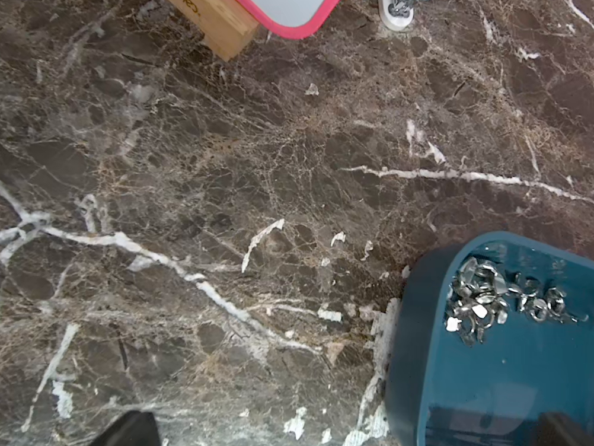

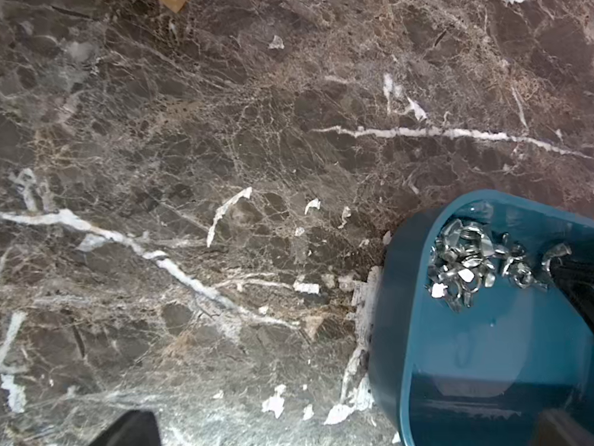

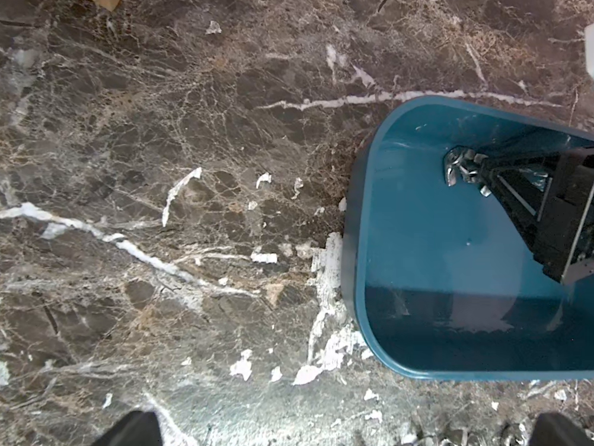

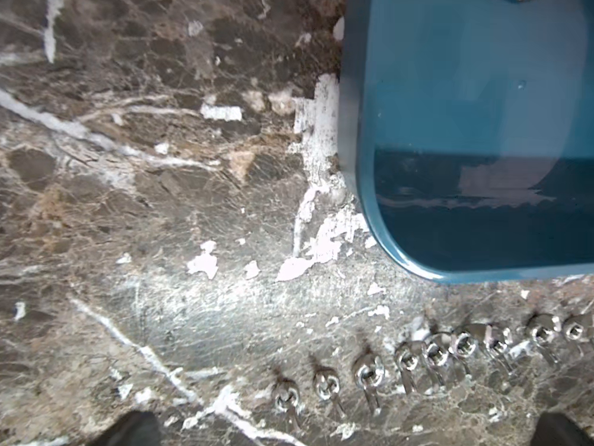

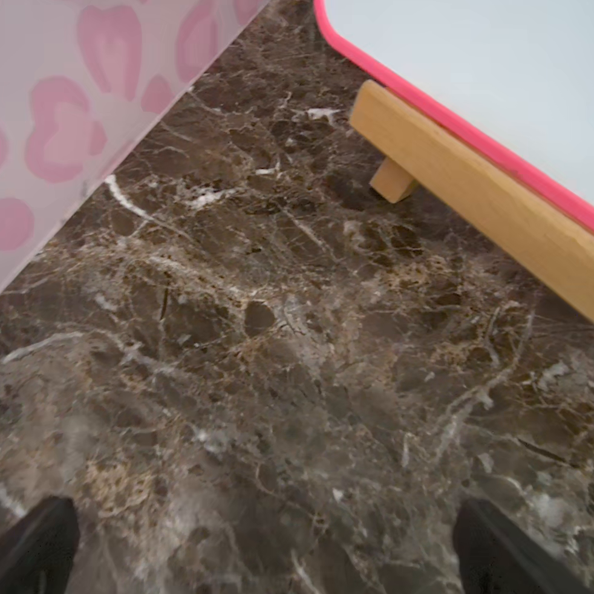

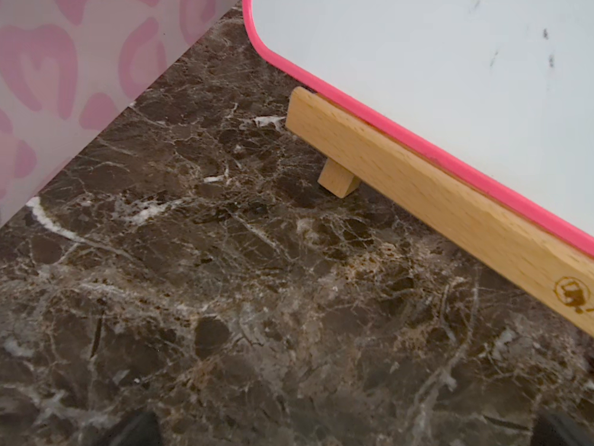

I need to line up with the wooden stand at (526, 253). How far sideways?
right 6.2 cm
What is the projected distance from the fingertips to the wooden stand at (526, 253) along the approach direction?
about 5.2 cm
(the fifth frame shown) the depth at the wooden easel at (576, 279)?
about 13.3 cm
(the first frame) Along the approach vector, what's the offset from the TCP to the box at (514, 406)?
about 16.2 cm
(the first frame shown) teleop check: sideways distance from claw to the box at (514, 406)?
right 14.2 cm
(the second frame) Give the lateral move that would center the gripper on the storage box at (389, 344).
right 2.7 cm
